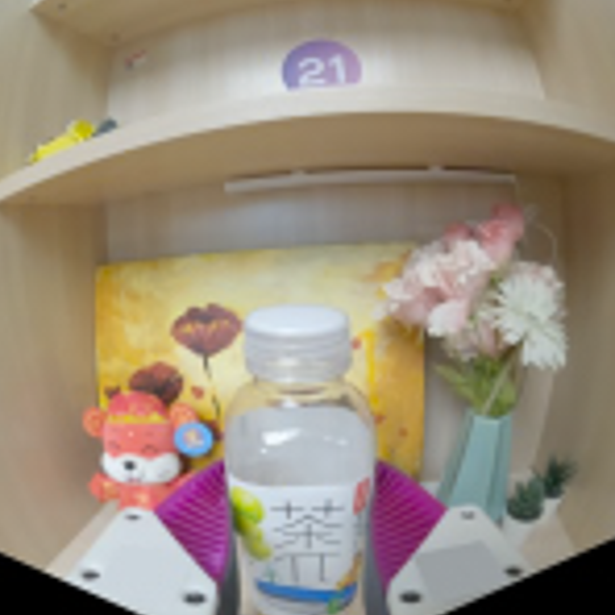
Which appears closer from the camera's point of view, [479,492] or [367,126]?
[367,126]

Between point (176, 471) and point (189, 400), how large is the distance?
10.6 cm

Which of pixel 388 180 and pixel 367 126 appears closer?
pixel 367 126

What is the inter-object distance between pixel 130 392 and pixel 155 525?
0.42m

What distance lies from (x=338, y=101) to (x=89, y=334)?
1.661ft

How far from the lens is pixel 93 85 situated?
0.46 metres

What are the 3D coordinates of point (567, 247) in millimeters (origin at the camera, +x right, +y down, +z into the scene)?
(391, -92, 435)

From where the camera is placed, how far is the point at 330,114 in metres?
0.24

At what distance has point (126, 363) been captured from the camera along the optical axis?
1.676 feet

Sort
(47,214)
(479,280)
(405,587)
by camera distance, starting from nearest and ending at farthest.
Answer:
(405,587)
(479,280)
(47,214)

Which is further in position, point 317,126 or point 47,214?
point 47,214

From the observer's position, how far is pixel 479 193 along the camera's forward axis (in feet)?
1.51

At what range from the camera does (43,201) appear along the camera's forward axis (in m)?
0.38

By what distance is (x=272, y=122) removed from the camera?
0.822ft

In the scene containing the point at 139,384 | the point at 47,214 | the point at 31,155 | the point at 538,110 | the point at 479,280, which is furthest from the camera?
the point at 139,384

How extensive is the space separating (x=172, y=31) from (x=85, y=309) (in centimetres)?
51.3

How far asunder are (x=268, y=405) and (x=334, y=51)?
1.760 feet

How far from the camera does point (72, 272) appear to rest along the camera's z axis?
47.6 centimetres

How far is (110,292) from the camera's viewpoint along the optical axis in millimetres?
522

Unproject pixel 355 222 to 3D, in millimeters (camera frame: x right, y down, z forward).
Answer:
(67, -119, 494)

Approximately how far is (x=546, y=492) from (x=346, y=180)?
0.53m

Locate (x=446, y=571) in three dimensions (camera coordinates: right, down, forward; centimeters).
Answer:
(3.5, 6.3, 6.5)

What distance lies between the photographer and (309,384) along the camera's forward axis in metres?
0.11
